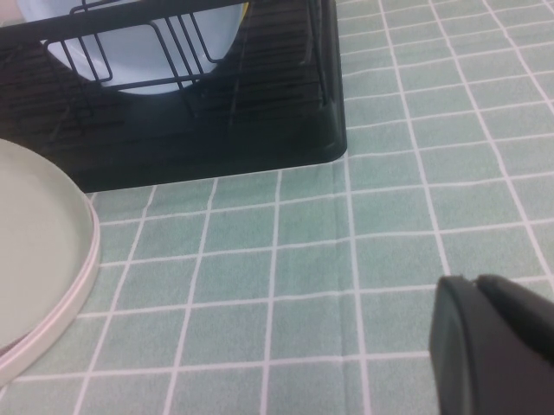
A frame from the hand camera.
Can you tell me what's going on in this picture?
A black rack with dishes in it sits on a green surface, with a pale round dish at the left and part of a dark gripper at the lower right.
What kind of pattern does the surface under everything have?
a grid of pale lines
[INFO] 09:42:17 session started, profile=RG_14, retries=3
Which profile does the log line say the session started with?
RG_14
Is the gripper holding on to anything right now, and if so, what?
nothing that can be seen
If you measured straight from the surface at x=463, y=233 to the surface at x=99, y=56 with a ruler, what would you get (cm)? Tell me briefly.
~31.9 cm
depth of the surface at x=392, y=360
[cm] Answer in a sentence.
The surface at x=392, y=360 sits about 23.8 cm away.
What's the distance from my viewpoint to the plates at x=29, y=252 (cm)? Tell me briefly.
Estimated at 33.3 cm.
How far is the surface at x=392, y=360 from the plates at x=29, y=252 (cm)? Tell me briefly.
About 23.2 cm apart.
